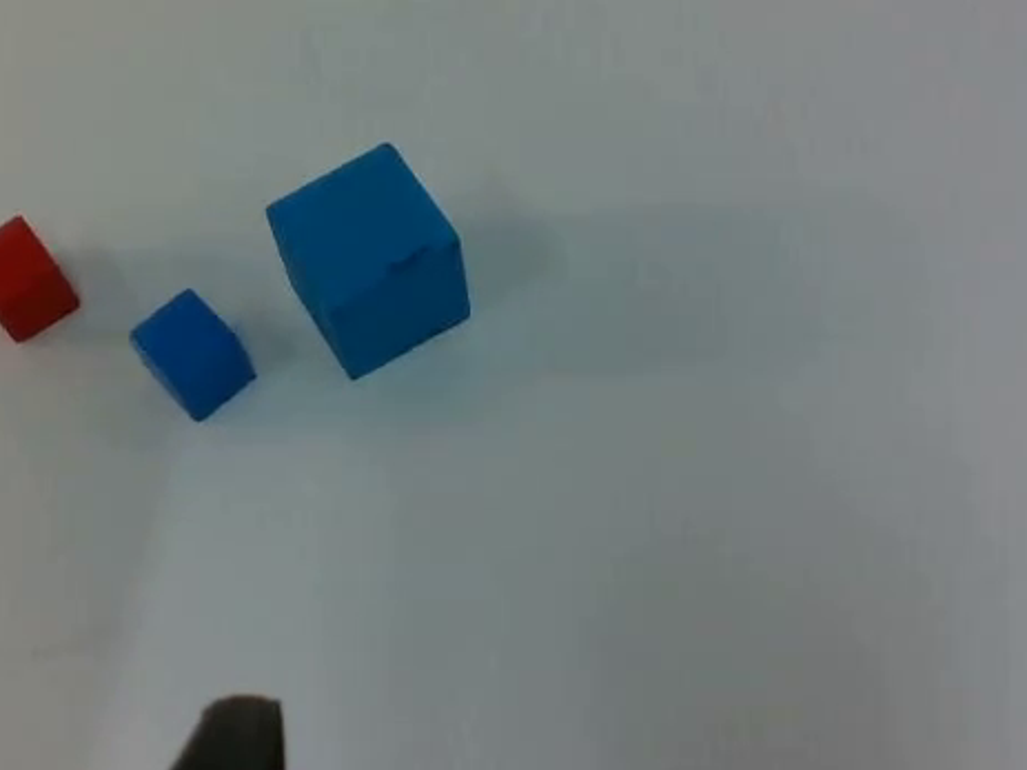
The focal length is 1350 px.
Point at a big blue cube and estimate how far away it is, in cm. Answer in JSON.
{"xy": [369, 247], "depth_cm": 44.1}
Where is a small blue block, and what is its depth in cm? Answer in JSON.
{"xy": [191, 351], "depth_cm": 45.9}
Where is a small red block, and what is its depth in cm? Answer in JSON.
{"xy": [9, 265], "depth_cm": 48.9}
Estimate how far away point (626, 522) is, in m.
0.435
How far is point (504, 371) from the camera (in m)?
0.468
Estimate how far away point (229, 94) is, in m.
0.548
